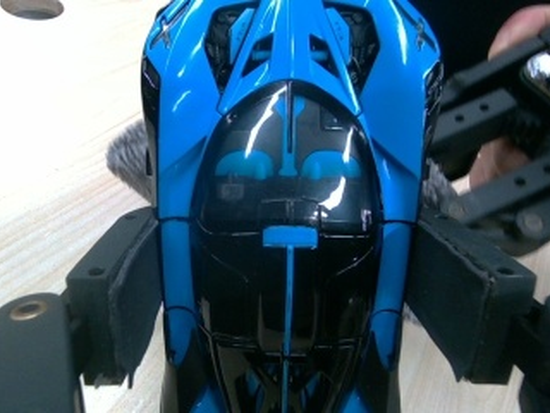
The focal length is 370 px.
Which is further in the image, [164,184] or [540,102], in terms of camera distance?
[540,102]

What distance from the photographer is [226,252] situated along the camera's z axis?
0.250 feet

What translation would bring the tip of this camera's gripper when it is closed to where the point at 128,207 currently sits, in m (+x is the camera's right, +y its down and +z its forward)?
(-0.090, -0.007, 0.105)

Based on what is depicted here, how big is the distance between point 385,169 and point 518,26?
12.4cm

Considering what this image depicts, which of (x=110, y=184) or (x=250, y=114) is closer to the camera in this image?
(x=250, y=114)

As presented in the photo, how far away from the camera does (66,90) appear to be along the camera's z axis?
0.260 m

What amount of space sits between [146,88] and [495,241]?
0.385ft

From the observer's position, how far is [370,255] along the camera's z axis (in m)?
0.079

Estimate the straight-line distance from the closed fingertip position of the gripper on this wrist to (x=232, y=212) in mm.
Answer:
40

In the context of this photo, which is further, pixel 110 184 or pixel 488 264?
pixel 110 184

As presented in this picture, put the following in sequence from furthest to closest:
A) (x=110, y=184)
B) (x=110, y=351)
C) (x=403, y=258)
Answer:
(x=110, y=184)
(x=403, y=258)
(x=110, y=351)

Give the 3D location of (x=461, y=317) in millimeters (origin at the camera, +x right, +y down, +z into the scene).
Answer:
(35, 21, 72)

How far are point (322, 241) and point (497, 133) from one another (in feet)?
0.374

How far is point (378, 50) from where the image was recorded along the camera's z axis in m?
0.078

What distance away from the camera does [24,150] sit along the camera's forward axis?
21.9cm

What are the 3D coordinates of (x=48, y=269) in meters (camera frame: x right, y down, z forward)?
(-0.116, 0.032, 0.182)

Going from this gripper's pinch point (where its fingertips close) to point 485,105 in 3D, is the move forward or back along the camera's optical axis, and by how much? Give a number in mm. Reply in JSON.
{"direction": "forward", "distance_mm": 33}

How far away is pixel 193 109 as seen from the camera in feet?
0.252

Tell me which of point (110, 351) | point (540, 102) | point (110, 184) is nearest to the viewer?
point (110, 351)

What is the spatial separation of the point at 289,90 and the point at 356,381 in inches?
2.53

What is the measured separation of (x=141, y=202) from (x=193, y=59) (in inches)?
6.47

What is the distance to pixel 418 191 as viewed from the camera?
0.082 metres

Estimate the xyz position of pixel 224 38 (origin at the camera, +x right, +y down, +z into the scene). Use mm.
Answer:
(-11, -35, 78)

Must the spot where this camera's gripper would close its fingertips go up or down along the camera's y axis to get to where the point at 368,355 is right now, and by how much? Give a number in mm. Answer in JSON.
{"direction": "down", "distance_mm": 25}

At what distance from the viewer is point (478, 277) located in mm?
67

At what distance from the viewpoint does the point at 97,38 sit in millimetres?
309
